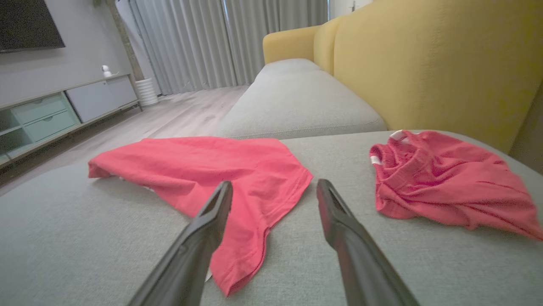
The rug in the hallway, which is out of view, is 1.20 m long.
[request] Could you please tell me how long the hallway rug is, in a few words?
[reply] 1.20 m long
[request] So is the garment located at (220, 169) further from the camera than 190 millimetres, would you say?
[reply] Yes
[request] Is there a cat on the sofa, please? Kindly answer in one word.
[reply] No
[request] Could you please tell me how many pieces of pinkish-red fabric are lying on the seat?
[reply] Two pieces
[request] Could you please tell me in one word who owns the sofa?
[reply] Unknown
